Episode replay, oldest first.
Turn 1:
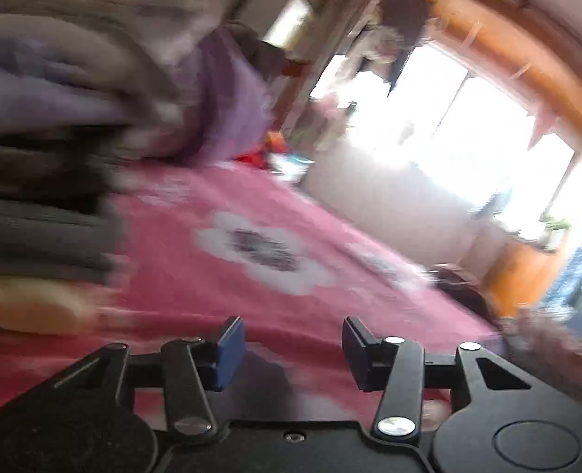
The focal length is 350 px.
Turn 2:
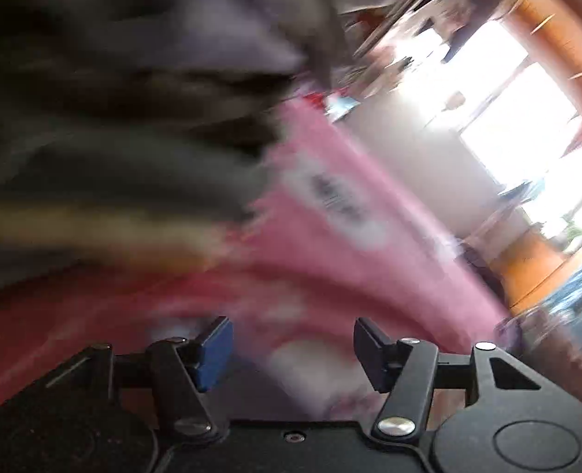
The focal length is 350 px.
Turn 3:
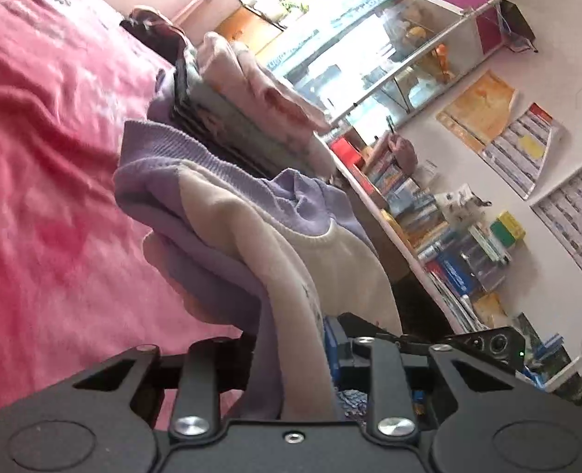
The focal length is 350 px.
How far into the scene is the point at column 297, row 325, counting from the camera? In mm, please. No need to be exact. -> Around 92 millimeters.
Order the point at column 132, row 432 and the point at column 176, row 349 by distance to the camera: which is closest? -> The point at column 132, row 432.
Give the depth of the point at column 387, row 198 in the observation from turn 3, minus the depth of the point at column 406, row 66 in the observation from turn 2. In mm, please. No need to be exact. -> -1427 millimeters.
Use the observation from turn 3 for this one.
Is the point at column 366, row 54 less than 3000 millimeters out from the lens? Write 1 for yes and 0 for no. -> 1
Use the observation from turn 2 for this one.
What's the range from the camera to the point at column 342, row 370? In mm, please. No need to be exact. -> Around 278 millimeters.
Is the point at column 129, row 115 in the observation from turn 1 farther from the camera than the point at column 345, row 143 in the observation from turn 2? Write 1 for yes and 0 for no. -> 0
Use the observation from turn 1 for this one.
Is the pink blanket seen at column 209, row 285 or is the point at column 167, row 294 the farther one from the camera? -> The pink blanket seen at column 209, row 285.
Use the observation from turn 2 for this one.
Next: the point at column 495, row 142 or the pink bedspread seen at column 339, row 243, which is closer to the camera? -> The pink bedspread seen at column 339, row 243.
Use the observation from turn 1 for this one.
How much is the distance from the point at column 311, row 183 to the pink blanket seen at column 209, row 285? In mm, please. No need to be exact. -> Around 3350 millimeters.
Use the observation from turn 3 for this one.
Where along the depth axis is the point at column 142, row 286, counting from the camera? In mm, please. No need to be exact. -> Around 233 millimeters.
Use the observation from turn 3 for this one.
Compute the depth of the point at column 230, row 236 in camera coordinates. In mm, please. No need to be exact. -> Around 100 millimeters.
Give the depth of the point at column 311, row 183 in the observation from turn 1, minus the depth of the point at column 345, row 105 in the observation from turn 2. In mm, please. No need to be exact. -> 752 millimeters.
